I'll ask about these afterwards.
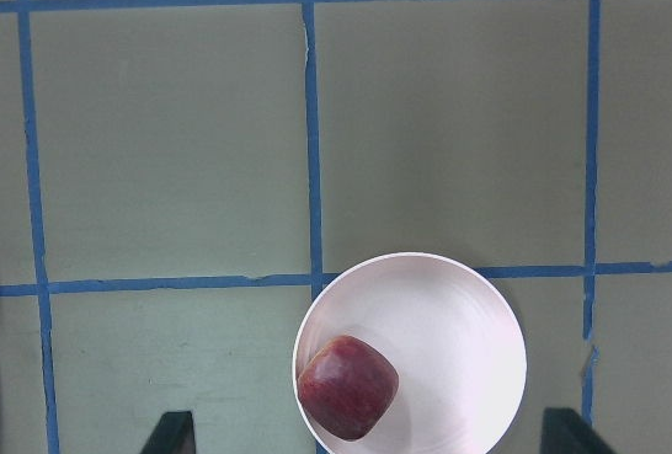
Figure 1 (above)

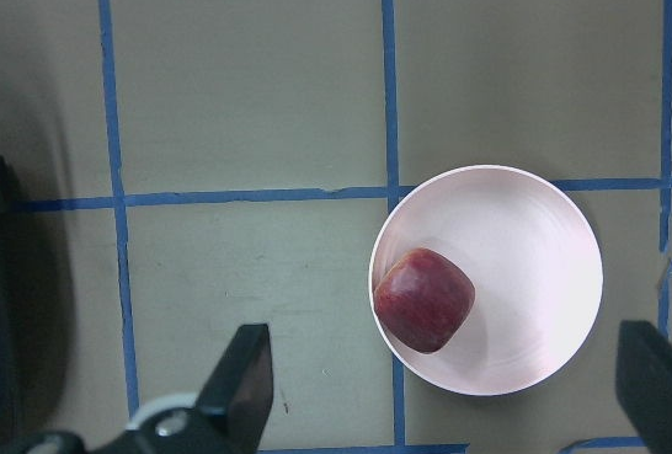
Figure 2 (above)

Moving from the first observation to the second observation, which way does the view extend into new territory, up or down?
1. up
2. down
2.
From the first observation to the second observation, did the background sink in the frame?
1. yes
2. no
2.
